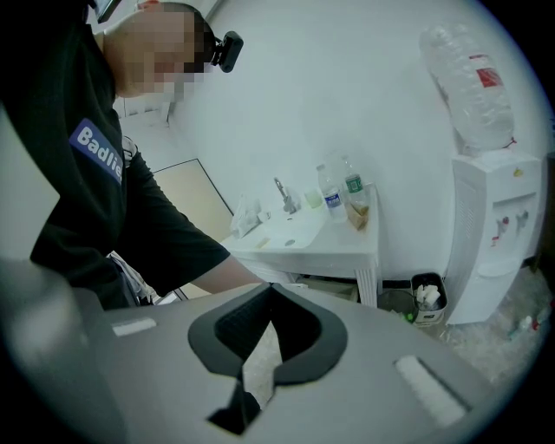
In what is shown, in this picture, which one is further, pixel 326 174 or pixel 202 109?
pixel 202 109

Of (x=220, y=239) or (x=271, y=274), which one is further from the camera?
(x=220, y=239)

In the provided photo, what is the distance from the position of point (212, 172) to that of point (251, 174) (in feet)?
2.080

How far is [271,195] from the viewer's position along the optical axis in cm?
102.0

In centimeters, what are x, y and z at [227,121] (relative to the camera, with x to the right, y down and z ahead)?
(-39.9, -81.1, 91.7)

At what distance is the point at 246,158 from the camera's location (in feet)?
3.239

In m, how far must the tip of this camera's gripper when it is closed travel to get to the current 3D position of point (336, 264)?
0.262

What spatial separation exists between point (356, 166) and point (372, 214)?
34.4 centimetres

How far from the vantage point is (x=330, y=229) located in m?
0.469

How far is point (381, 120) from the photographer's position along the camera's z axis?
407 mm

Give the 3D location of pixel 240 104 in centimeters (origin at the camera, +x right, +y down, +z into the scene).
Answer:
(-25.5, -84.3, 77.0)

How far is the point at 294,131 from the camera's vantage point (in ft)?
2.229

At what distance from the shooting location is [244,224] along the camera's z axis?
996mm

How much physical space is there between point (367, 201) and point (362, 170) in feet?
0.717

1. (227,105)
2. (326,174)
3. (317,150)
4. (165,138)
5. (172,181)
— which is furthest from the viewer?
(165,138)

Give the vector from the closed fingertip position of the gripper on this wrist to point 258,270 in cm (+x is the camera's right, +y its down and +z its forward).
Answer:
(-8.0, 22.2, 56.1)

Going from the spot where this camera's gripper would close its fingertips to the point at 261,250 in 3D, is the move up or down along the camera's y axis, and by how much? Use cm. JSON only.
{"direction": "down", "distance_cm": 7.9}

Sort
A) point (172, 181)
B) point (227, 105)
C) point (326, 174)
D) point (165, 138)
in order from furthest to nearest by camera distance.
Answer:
point (165, 138), point (172, 181), point (227, 105), point (326, 174)

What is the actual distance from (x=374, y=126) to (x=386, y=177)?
251 millimetres

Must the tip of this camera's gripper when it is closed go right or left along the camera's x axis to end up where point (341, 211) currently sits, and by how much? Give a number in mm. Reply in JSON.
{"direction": "right", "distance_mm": 254}

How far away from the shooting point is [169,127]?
1484 millimetres

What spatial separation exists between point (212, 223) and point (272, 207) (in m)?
0.757

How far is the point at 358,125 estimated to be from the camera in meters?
0.481

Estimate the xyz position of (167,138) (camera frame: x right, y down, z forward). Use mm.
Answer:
(-1576, -1179, 1418)

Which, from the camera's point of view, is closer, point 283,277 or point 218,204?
point 283,277

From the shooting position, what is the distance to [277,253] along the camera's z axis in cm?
45.2

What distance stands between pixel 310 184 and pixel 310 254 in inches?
21.79
